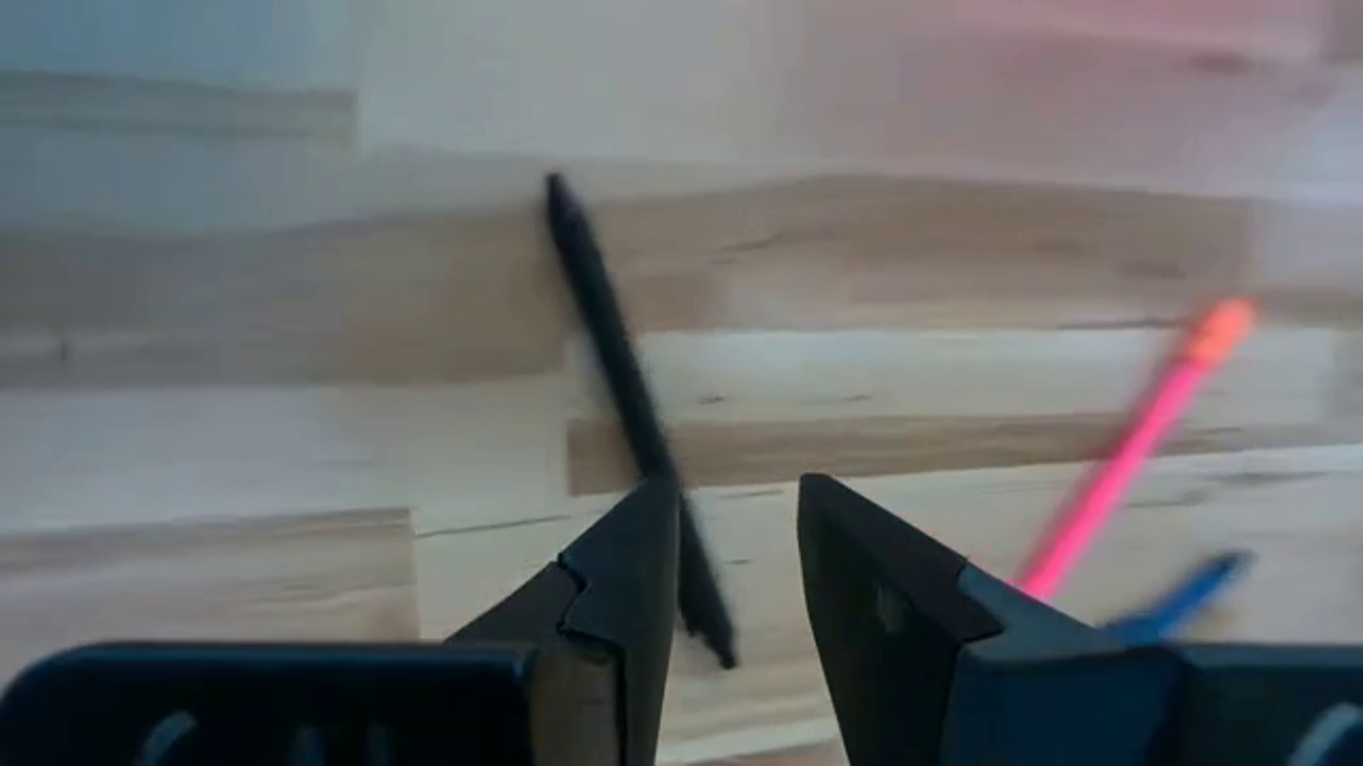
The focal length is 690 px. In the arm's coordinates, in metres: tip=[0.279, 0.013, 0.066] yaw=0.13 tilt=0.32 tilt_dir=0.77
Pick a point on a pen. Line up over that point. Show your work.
Pen: at (635, 415)
Going straight down, the gripper lands at: (648, 416)
Error right in the picture ≈ -0.003 m
Error up in the picture ≈ 0.000 m
Picture right, in the arm's axes = (cos(yaw), sin(yaw)) = (cos(0.13), sin(0.13)) = (0.992, 0.130)
Picture up, in the arm's axes = (-sin(yaw), cos(yaw)) = (-0.130, 0.992)
Move = error right × picture right + error up × picture up = -0.003 × (0.992, 0.130) + 0.000 × (-0.130, 0.992) = (-0.003, 0.000) m
Target = tip + move = (0.279, 0.013) + (-0.003, 0.000) = (0.276, 0.013) m
Distance to move = √((-0.003)² + 0.000²) = 0.003 m
Lined up already (within 0.02 m)? 0.003 < 0.02, so yes
